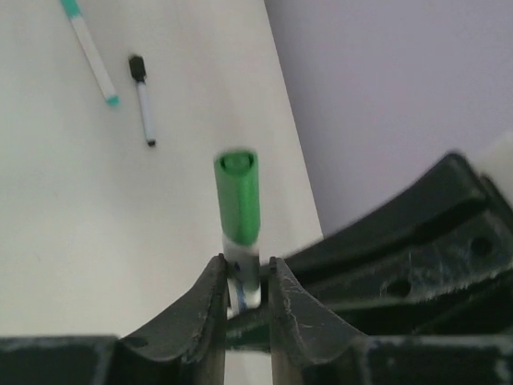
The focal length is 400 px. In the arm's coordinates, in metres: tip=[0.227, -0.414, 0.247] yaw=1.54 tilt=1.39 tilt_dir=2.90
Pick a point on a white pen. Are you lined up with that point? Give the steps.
White pen: at (136, 61)
Spot straight below the gripper: (14, 330)
Gap right in the image ≈ 0.052 m
Gap up in the image ≈ 0.292 m
Image right, in the arm's axes = (cos(yaw), sin(yaw)) = (cos(1.54), sin(1.54)) = (0.031, 1.000)
Image up, in the arm's axes = (-sin(yaw), cos(yaw)) = (-1.000, 0.031)
Move = gap right × image right + gap up × image up = 0.052 × (0.031, 1.000) + 0.292 × (-1.000, 0.031) = (-0.290, 0.061) m
Target = tip + move = (0.227, -0.414) + (-0.290, 0.061) = (-0.063, -0.353) m
Distance to move = √((-0.290)² + 0.061²) = 0.296 m
Lined up (within 0.02 m)? 0.296 ≥ 0.02, so no
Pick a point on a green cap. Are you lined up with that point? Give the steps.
Green cap: at (233, 163)
Spot straight below the gripper: (14, 330)
Gap right in the image ≈ -0.040 m, after correcting for the viewing angle (in raw pixels, the point is right of the landing spot)
Gap up in the image ≈ 0.014 m
Image right, in the arm's axes = (cos(yaw), sin(yaw)) = (cos(1.54), sin(1.54)) = (0.031, 1.000)
Image up, in the arm's axes = (-sin(yaw), cos(yaw)) = (-1.000, 0.031)
Move = gap right × image right + gap up × image up = -0.040 × (0.031, 1.000) + 0.014 × (-1.000, 0.031) = (-0.015, -0.040) m
Target = tip + move = (0.227, -0.414) + (-0.015, -0.040) = (0.212, -0.454) m
Distance to move = √((-0.015)² + (-0.040)²) = 0.043 m
Lined up (within 0.02 m)? 0.043 ≥ 0.02, so no
